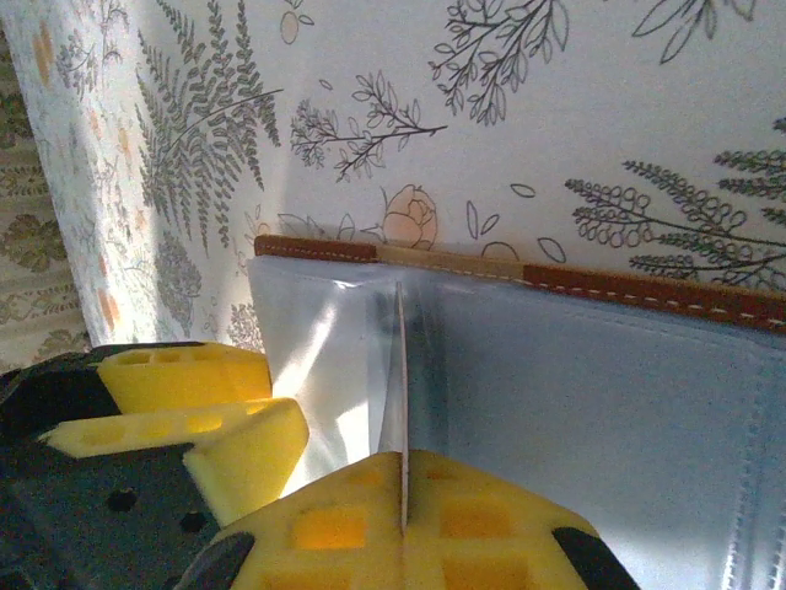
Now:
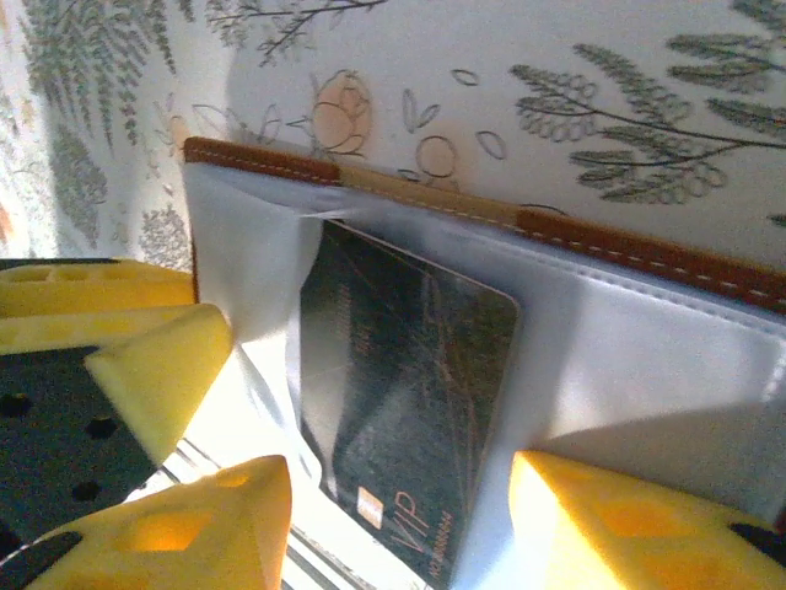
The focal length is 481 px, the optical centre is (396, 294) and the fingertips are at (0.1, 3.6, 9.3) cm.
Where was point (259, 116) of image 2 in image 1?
[336, 223]
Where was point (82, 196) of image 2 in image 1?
[180, 290]
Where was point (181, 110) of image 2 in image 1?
[267, 218]
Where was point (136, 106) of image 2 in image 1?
[229, 215]
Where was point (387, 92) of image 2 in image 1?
[451, 203]
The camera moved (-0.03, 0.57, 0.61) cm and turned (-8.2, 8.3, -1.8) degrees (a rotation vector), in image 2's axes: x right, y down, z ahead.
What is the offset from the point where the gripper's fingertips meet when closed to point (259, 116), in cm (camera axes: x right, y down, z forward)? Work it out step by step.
In image 1: (336, 223)
Lens distortion: small, but the shift is too small to rely on once the turn is undone
Depth ≈ 12.0 cm
Right of the camera = (x − centre x) × depth ÷ focal length = (259 − 396) × 12.0 ÷ 481 = -3.4 cm
Down from the camera = (y − centre y) × depth ÷ focal length = (116 − 294) × 12.0 ÷ 481 = -4.4 cm
Offset = (right, down, depth) − fingertips = (-3.4, -4.4, 12.0) − (0.1, 3.6, 9.3) = (-3.5, -8.0, 2.7) cm
Is that point where the fingertips would close? no
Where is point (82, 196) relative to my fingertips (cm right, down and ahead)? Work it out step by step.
In image 1: (180, 290)
Lens distortion: small, but the shift is too small to rely on once the turn is undone
Depth ≈ 22.5 cm
Right of the camera ≈ -14.9 cm
Down from the camera ≈ -4.7 cm
Offset = (right, down, depth) − fingertips = (-14.9, -4.7, 22.5) − (0.1, 3.6, 9.3) = (-15.0, -8.3, 13.2) cm
Is that point where the fingertips would close? no
